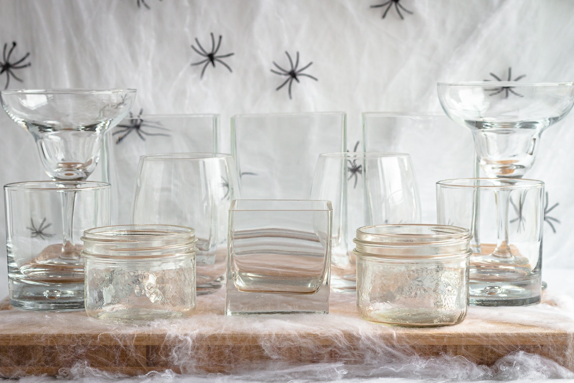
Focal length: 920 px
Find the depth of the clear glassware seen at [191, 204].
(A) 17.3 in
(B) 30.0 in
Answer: B
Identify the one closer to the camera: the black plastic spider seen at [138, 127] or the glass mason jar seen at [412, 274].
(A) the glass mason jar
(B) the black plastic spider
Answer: A
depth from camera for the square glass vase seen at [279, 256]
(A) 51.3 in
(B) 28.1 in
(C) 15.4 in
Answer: B
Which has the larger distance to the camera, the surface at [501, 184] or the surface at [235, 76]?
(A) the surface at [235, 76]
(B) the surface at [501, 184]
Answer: A
